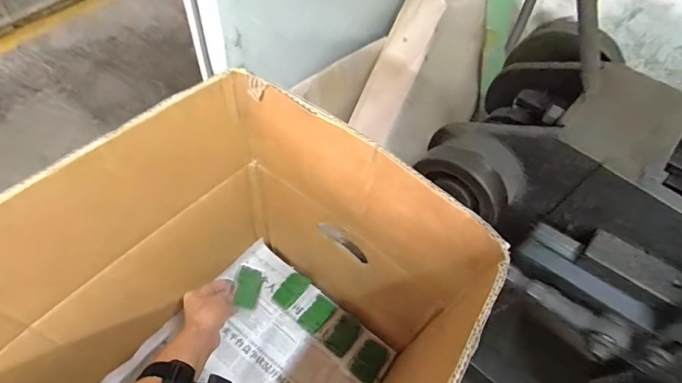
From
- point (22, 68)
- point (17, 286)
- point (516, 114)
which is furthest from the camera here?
point (22, 68)

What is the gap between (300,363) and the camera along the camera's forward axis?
0.610m

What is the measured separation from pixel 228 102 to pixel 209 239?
0.758ft

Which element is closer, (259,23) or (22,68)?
(259,23)

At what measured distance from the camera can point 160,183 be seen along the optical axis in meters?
0.438

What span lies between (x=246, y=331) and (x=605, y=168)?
1.782 feet

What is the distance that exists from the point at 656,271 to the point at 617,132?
18.2 centimetres

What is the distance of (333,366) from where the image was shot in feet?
1.988

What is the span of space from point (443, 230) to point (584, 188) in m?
0.205

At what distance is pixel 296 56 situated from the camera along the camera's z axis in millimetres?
701

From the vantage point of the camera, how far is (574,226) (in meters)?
0.500

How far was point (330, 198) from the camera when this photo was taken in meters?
0.492

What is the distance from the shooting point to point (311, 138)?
419mm

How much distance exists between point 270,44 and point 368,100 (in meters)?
0.293

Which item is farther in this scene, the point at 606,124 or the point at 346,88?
the point at 346,88

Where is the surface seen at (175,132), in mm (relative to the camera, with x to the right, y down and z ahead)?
(-170, -60, 406)

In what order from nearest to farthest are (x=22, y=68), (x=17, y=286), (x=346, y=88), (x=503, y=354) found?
(x=17, y=286) < (x=346, y=88) < (x=503, y=354) < (x=22, y=68)

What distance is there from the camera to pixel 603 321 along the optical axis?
445 mm

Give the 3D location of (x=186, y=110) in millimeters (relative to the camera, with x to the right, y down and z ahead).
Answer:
(-155, -81, 399)

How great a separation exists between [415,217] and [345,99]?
0.510 m

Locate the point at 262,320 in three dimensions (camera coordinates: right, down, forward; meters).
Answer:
(-0.134, 0.218, 0.650)

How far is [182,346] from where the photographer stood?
45.8 centimetres

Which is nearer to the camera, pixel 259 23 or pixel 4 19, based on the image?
pixel 259 23
